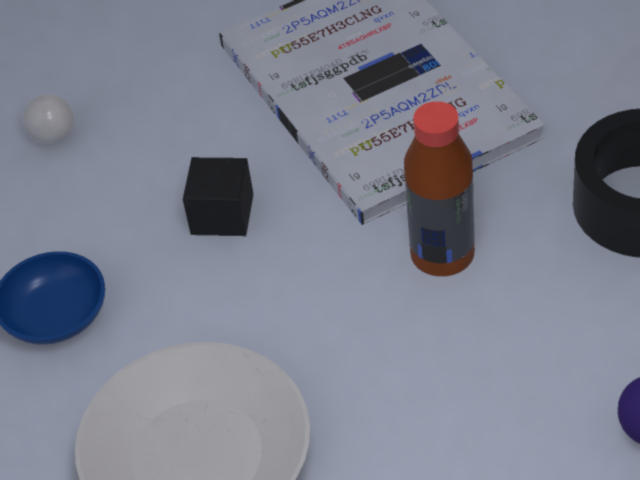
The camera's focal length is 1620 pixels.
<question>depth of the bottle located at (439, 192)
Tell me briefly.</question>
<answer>109.4 cm or so.</answer>
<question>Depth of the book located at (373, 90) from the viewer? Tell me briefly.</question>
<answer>Roughly 127.2 cm from the viewpoint.</answer>
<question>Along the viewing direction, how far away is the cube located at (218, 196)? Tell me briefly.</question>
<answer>Depth: 117.5 cm.</answer>
